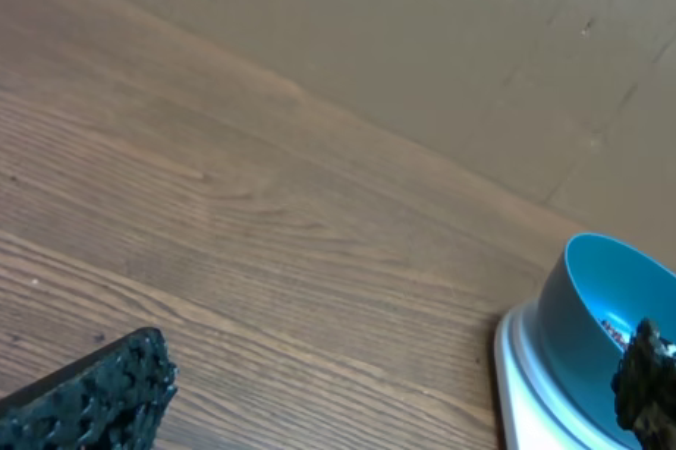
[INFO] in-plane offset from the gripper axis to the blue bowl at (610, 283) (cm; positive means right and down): (17.7, 18.1)
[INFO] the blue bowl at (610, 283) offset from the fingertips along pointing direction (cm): 25.9
